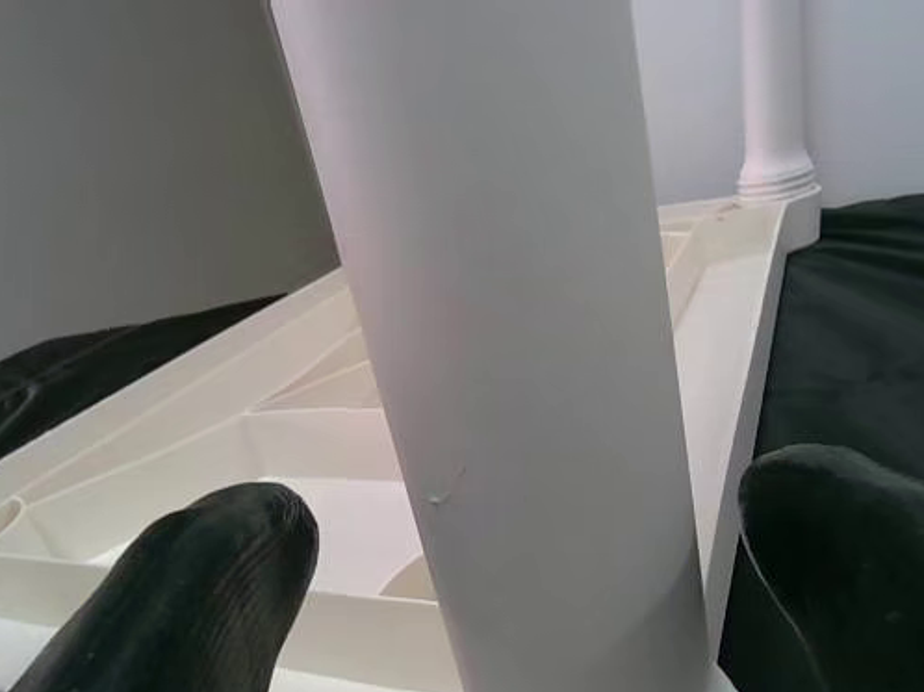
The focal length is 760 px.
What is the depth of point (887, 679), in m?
0.070
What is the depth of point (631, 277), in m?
0.080
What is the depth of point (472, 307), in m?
0.075
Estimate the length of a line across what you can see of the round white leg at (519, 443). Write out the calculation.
Actual size ≈ 3.3 cm
Edge pixels: (402, 466), (679, 413)
Size in the image = √((679 - 402)² + (466 - 413)²) = 282 px
